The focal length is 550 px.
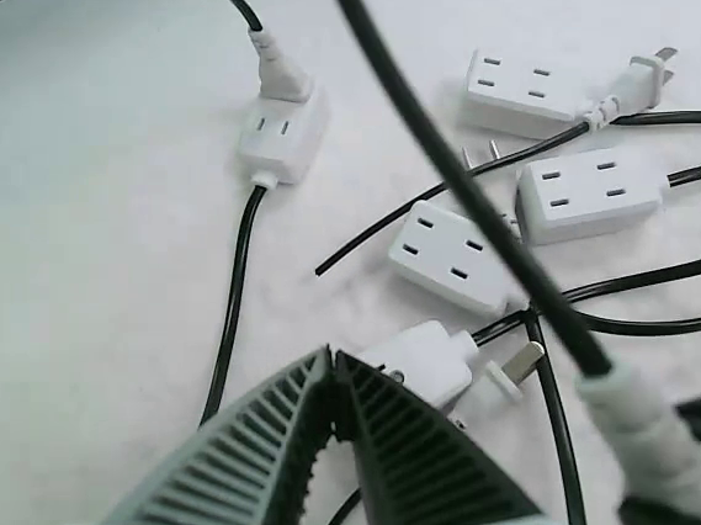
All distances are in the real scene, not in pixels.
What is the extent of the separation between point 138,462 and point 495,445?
0.137m

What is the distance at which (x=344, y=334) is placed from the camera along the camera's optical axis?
0.227 metres

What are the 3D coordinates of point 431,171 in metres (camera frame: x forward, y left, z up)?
(0.252, -0.037, 0.041)

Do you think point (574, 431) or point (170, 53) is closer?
point (574, 431)

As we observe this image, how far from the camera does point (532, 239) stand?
229mm

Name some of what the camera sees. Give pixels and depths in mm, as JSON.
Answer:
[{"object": "plug already seated", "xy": [281, 134], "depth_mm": 258}]

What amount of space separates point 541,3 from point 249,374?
0.756ft

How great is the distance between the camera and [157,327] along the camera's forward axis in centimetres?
24.3

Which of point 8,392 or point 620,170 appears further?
point 8,392

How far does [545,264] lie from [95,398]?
19.4 centimetres

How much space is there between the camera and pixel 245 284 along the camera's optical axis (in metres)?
0.245

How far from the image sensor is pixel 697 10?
0.864 ft

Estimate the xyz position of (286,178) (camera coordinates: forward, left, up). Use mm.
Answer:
(259, 30, 39)

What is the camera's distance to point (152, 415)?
0.745ft

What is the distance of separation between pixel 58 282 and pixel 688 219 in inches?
10.86

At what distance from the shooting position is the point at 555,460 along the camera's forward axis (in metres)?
0.195

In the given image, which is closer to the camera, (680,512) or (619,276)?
(680,512)

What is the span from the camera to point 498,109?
24.6cm
